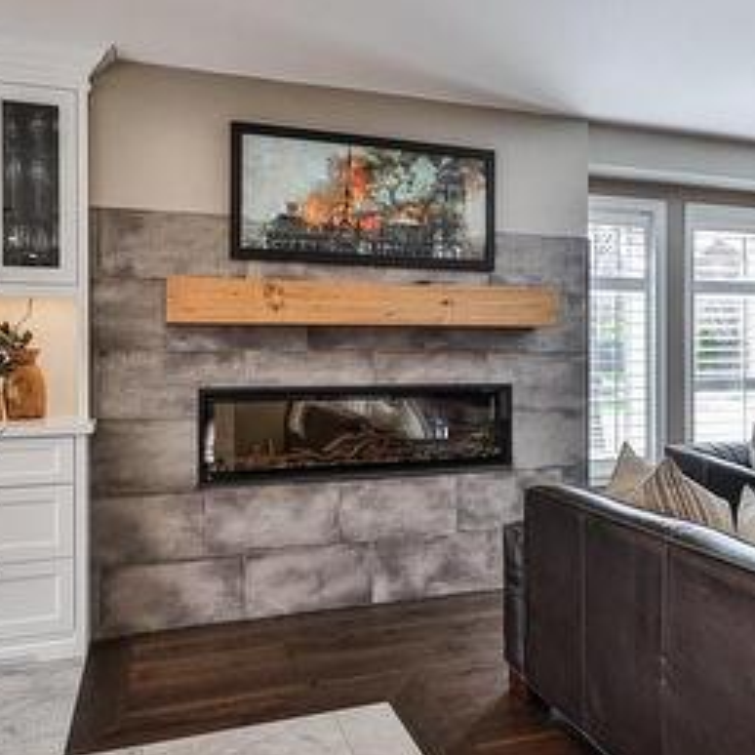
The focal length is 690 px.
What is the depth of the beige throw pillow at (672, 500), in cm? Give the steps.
Edges: (625, 490), (734, 526)
Physical size ≈ 32.9 cm
Size in pixels = sqrt((734 - 625)^2 + (526 - 490)^2) = 115 px
Depth = focal length * physical size / size in pixels = 690 * 32.9 / 115 = 197.4 cm
